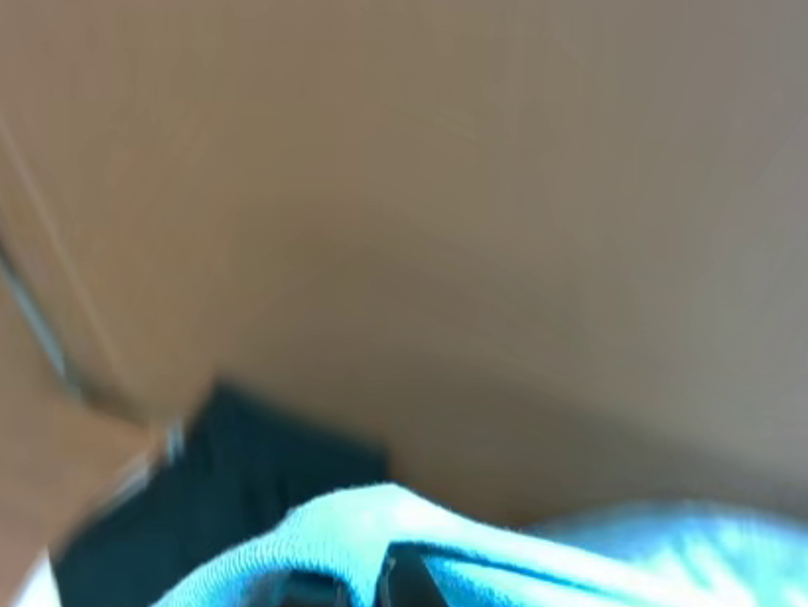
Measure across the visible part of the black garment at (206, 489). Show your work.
Physical size ≈ 22.0 cm
Edges: (57, 579), (313, 426)
Apparent size = √((313 - 57)² + (579 - 426)²) = 298 px
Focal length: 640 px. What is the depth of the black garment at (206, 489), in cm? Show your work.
Distance = focal length · physical size / apparent size = 640 · 22.0 / 298 = 47.2 cm
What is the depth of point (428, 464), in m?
0.545
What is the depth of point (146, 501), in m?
0.467
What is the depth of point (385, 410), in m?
0.508
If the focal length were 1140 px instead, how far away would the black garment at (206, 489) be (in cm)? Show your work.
Distance = focal length · physical size / apparent size = 1140 · 22.0 / 298 = 84.2 cm
